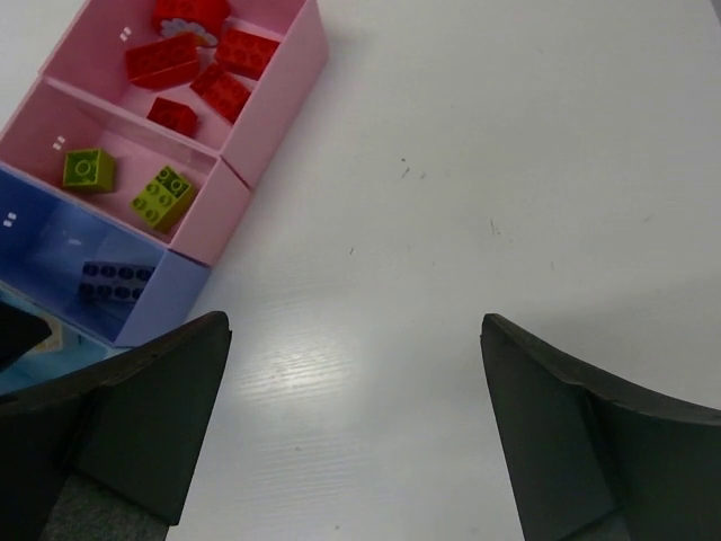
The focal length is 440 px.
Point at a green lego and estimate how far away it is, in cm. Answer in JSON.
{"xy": [166, 197], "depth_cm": 36.5}
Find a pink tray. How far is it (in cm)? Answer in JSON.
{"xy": [83, 104], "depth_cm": 34.7}
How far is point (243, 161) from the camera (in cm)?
34.7
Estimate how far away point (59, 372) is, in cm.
36.1
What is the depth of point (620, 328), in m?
0.34
